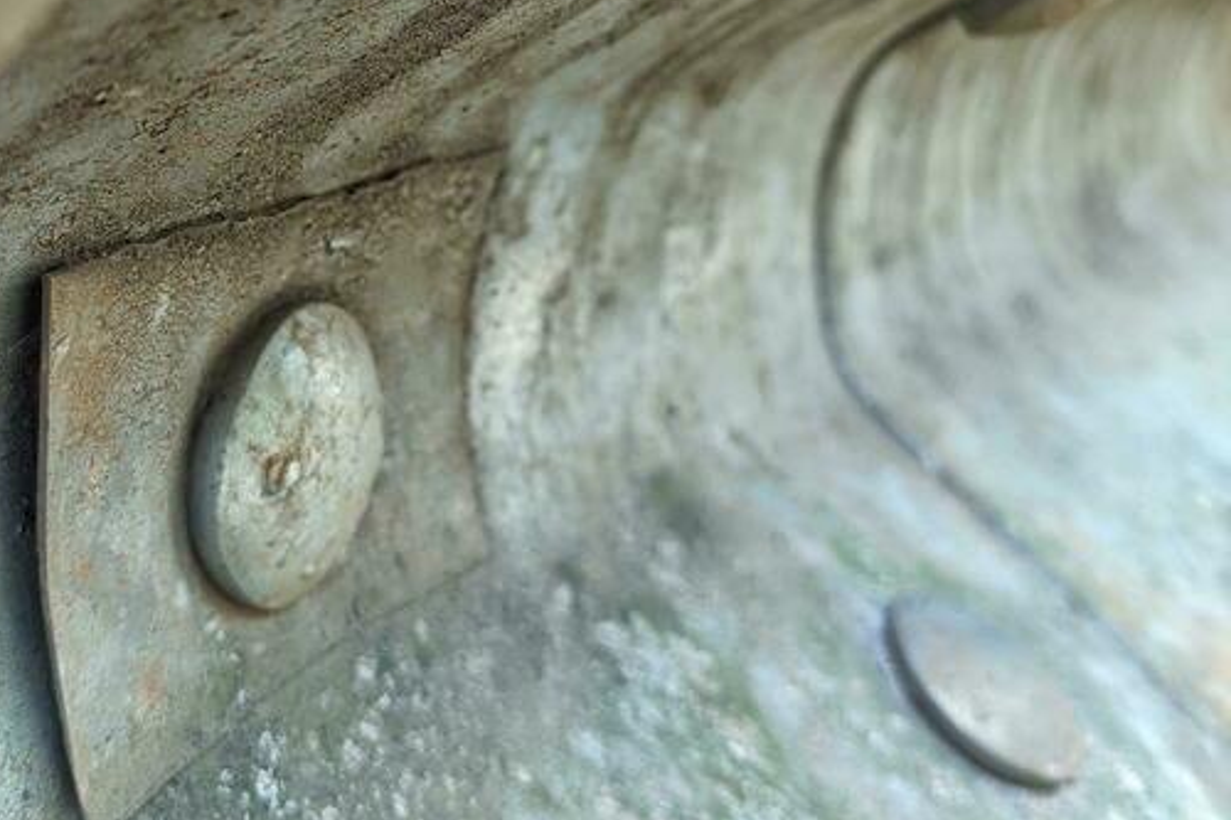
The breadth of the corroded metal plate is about 4 centimeters.
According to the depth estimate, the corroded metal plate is 27 centimeters from the camera.
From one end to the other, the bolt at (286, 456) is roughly 3 centimeters.
